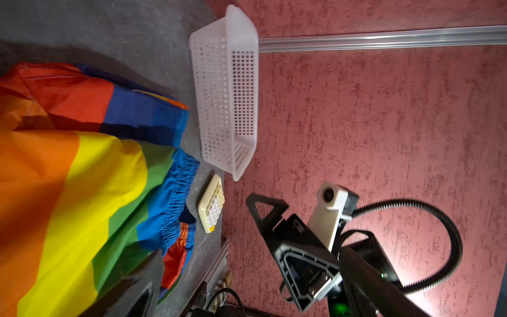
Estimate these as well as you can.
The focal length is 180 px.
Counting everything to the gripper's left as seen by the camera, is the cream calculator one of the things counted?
Yes
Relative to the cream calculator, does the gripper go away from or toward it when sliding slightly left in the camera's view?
Toward
